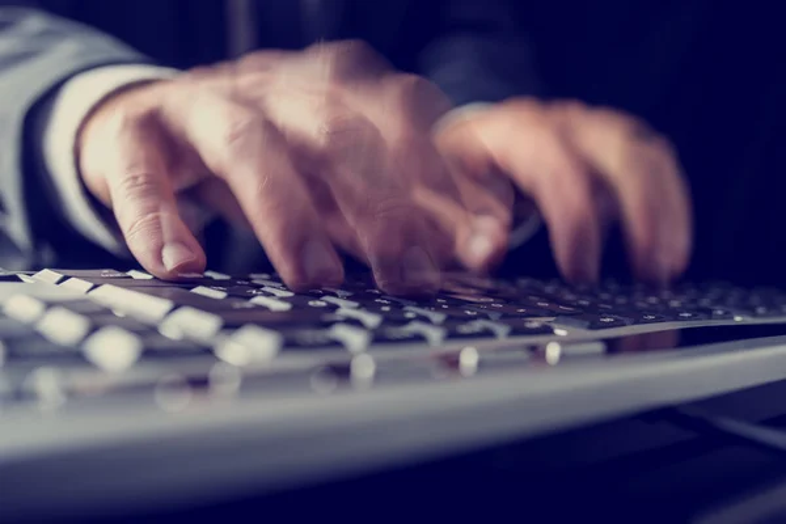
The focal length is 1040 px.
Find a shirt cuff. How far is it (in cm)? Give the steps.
Pixel: (67, 136)
Endpoints: (74, 225), (100, 67)
Size in the image = sqrt((100 - 74)^2 + (225 - 67)^2) = 160 px
Actual size: about 6.5 cm
Depth = focal length * actual size / size in the image = 1040 * 6.5 / 160 = 42.2 cm
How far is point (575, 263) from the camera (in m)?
0.472
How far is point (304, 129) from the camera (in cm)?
39.0
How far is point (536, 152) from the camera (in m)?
0.513
